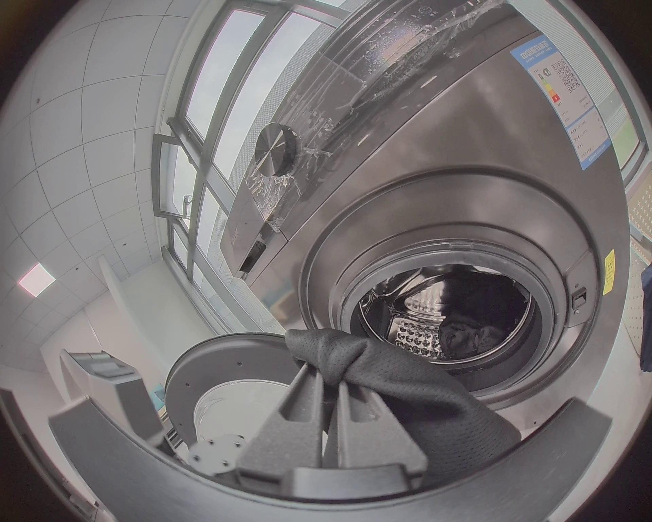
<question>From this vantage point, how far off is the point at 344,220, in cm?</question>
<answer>Estimated at 18.9 centimetres.</answer>
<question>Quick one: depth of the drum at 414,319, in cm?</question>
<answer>Around 54.3 centimetres.</answer>
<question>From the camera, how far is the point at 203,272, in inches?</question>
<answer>Maybe 93.3 inches.</answer>
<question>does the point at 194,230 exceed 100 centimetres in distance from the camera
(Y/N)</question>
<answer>Y</answer>
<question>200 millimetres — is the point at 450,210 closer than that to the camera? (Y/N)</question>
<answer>Y</answer>
